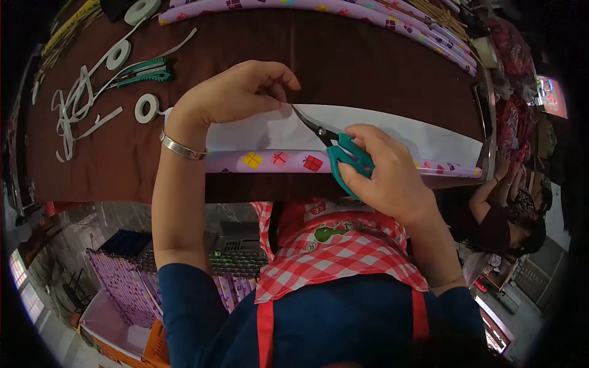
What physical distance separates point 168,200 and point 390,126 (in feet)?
1.074

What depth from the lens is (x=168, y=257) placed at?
187 mm

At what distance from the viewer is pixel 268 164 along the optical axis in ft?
0.800

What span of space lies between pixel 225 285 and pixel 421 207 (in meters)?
0.659

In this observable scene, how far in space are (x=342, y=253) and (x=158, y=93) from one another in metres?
0.356

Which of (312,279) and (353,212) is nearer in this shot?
(312,279)

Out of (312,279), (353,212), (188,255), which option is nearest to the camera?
(312,279)

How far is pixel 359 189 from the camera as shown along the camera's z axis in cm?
20.6

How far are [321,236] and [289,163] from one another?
13.0 cm

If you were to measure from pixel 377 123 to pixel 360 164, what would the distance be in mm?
87

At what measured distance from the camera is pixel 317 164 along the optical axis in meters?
0.251

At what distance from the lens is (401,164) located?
0.565ft

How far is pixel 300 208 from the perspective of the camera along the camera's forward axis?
0.414 meters

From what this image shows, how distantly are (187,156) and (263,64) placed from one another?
128 mm

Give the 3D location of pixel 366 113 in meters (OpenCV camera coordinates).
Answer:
(0.116, -0.111, 0.250)

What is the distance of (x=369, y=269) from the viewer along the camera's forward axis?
0.156m

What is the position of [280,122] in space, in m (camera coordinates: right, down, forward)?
(-0.012, -0.088, 0.246)

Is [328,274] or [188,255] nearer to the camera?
[328,274]

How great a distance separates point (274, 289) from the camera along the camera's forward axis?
189 millimetres

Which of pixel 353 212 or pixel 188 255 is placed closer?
pixel 188 255

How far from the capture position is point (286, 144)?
26.2 cm

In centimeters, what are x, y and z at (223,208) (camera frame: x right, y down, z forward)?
(-40.2, 12.8, 110.5)

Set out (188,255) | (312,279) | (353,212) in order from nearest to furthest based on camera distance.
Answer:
(312,279)
(188,255)
(353,212)
